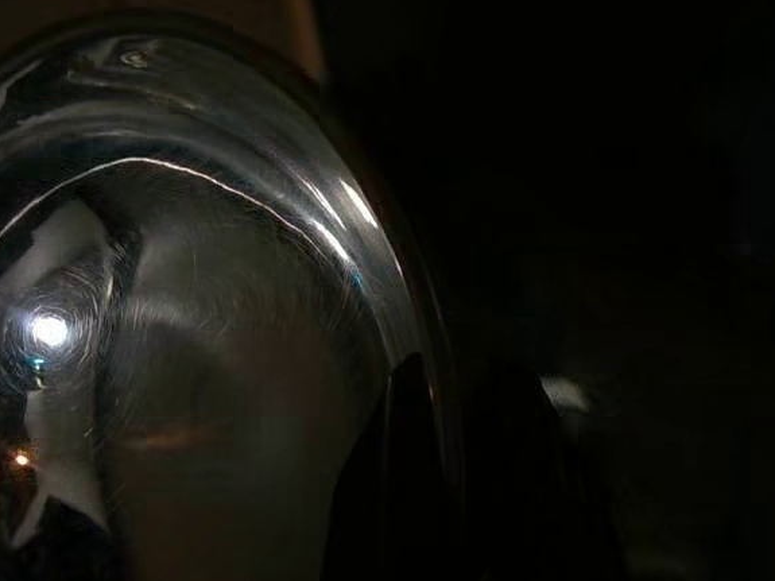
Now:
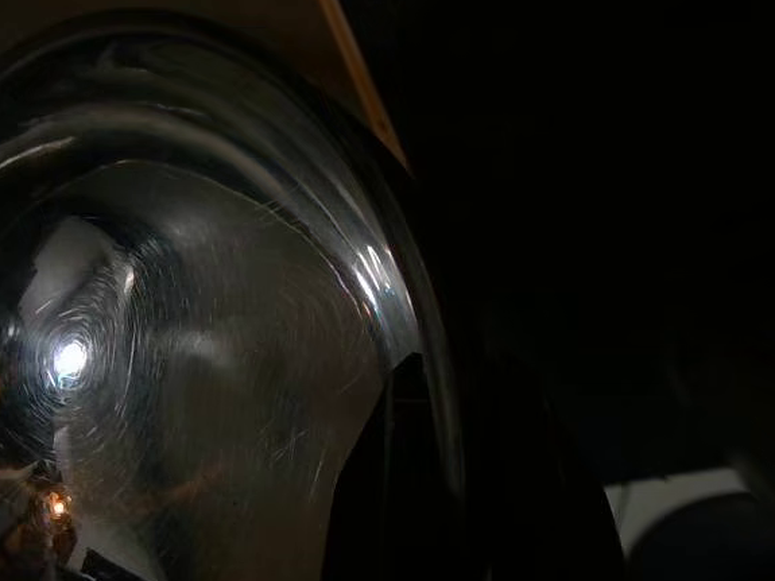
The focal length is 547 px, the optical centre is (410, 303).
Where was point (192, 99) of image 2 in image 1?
moved
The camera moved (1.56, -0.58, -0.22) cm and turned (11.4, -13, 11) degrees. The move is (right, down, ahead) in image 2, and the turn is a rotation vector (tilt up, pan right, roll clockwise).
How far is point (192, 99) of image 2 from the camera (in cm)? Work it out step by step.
In image 1: it moved, so can't triangulate
Depth by eye ~ 12.5 cm
